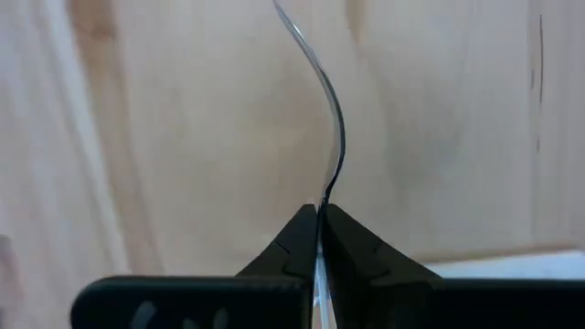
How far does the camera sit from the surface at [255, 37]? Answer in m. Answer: 0.109
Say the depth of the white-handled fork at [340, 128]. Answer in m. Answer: 0.116
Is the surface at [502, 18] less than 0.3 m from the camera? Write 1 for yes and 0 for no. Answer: 1
